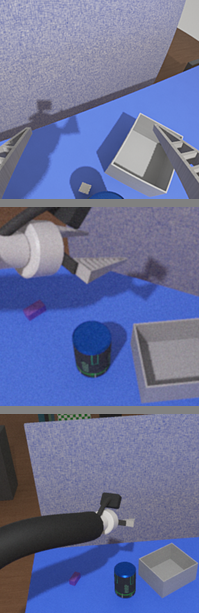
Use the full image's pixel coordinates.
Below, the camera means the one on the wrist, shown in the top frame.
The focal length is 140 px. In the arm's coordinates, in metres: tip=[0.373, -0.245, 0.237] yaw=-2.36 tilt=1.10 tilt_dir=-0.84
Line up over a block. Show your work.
Block: at (85, 188)
Spot straight below the gripper: (82, 183)
Error right in the picture ≈ 0.006 m
Error up in the picture ≈ -0.013 m
Picture right, in the arm's axes = (cos(yaw), sin(yaw)) = (cos(-2.36), sin(-2.36)) = (-0.710, -0.704)
Picture up, in the arm's axes = (-sin(yaw), cos(yaw)) = (0.704, -0.710)
Move = error right * picture right + error up * picture up = 0.006 * (-0.710, -0.704) + (-0.013) * (0.704, -0.710) = (-0.013, 0.005) m
Goal = tip + move = (0.373, -0.245) + (-0.013, 0.005) = (0.360, -0.240) m
Distance to move = sqrt((-0.013)^2 + 0.005^2) = 0.014 m
Lined up to begin with (within 0.02 m)? 0.014 < 0.02, so yes
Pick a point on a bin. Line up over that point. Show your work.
Bin: at (142, 160)
Spot straight below the gripper: (82, 183)
Error right in the picture ≈ 0.160 m
Error up in the picture ≈ 0.056 m
Picture right, in the arm's axes = (cos(yaw), sin(yaw)) = (cos(-2.36), sin(-2.36)) = (-0.710, -0.704)
Picture up, in the arm's axes = (-sin(yaw), cos(yaw)) = (0.704, -0.710)
Move = error right * picture right + error up * picture up = 0.160 * (-0.710, -0.704) + 0.056 * (0.704, -0.710) = (-0.074, -0.152) m
Goal = tip + move = (0.373, -0.245) + (-0.074, -0.152) = (0.299, -0.397) m
Distance to move = sqrt((-0.074)^2 + (-0.152)^2) = 0.169 m
Lined up to begin with (within 0.02 m)? 0.169 >= 0.02, so no
